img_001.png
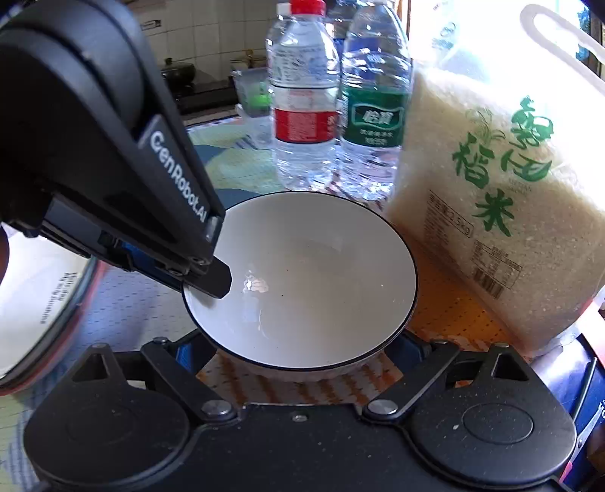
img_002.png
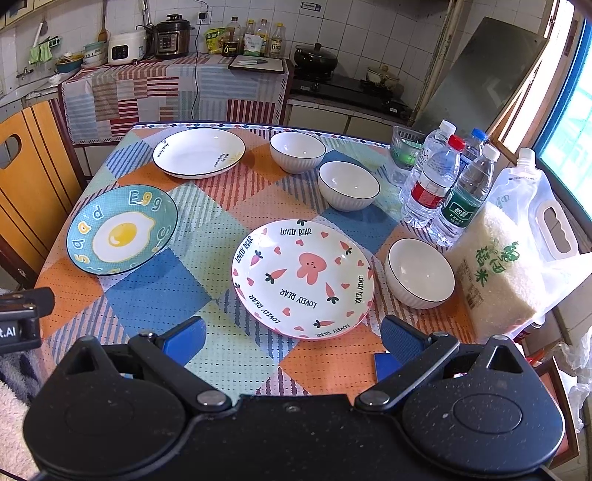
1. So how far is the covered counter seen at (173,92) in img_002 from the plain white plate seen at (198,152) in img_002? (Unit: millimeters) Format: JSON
{"value_mm": 970}
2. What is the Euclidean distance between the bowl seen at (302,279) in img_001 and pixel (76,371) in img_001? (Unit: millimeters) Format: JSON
{"value_mm": 128}
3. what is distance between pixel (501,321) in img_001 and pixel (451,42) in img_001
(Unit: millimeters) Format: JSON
{"value_mm": 220}
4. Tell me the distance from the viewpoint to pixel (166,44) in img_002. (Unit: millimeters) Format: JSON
{"value_mm": 1126}
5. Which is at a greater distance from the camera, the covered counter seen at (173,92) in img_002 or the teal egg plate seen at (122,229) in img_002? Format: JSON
{"value": "covered counter"}
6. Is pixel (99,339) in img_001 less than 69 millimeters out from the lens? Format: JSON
{"value": false}
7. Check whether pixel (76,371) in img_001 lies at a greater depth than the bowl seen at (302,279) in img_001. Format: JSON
{"value": false}
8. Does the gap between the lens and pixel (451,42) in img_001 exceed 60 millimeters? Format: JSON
{"value": true}
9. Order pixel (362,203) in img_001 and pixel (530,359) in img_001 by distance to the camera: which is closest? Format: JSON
{"value": "pixel (530,359) in img_001"}
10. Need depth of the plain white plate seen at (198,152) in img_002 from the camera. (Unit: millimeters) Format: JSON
{"value_mm": 592}
